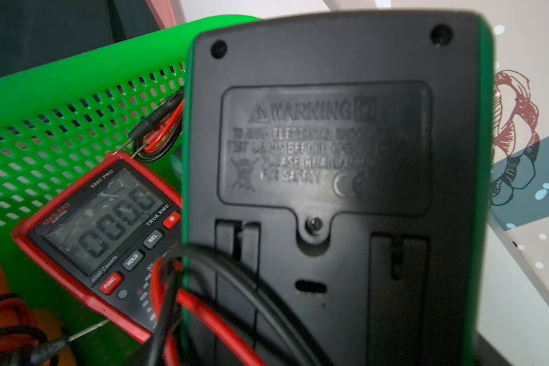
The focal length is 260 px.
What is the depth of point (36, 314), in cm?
16.9
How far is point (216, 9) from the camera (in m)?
0.332
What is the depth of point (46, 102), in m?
0.149
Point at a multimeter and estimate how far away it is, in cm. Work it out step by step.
Pixel: (332, 177)
Edge pixels: (183, 196), (487, 206)
Apparent size = sqrt((487 - 183)^2 + (206 - 196)^2) = 304 px
Physical size: about 7.9 cm
Distance from the camera = focal length * physical size / apparent size = 260 * 7.9 / 304 = 6.8 cm
